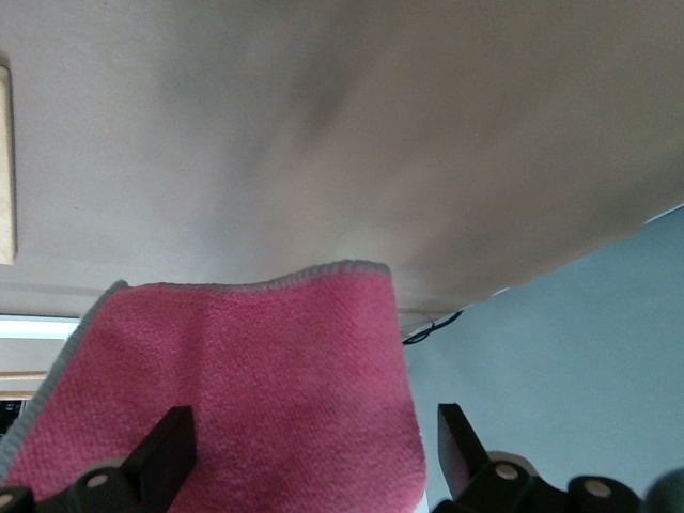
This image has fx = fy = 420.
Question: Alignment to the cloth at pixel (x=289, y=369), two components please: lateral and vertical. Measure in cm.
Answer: left: 1.3 centimeters; up: 0.9 centimeters

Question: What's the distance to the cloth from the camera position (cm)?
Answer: roughly 18.1 centimeters

